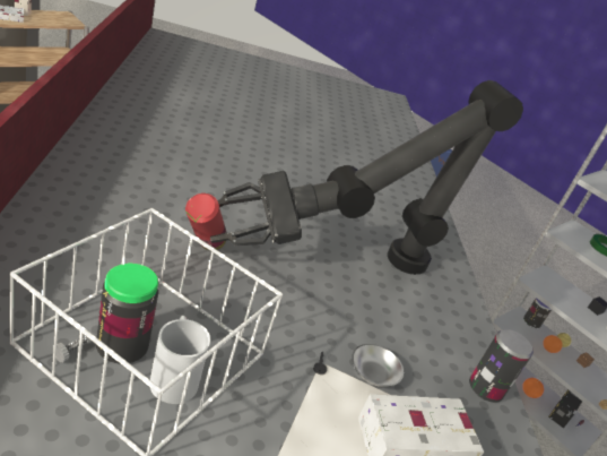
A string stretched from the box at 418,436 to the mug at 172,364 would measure 14.6 in.
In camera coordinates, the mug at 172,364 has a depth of 32.7 in.
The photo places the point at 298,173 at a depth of 61.2 in.
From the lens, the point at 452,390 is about 41.5 in away.
